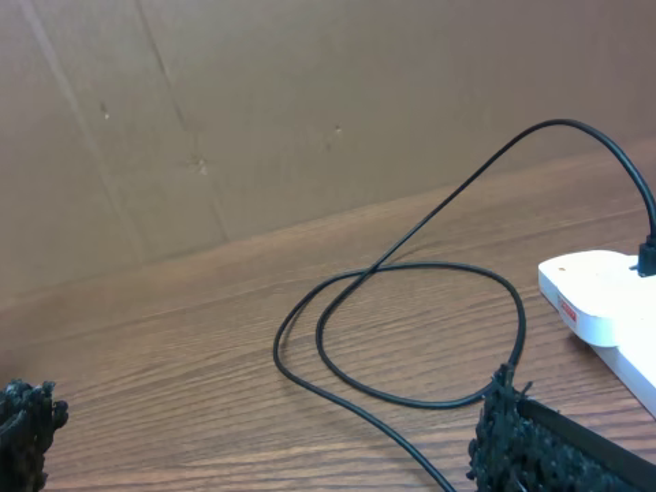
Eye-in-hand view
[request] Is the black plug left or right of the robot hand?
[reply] right
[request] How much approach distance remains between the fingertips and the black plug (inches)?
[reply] approximately 6.4 inches
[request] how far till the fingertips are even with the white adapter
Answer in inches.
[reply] approximately 5.8 inches
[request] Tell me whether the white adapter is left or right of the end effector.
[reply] right
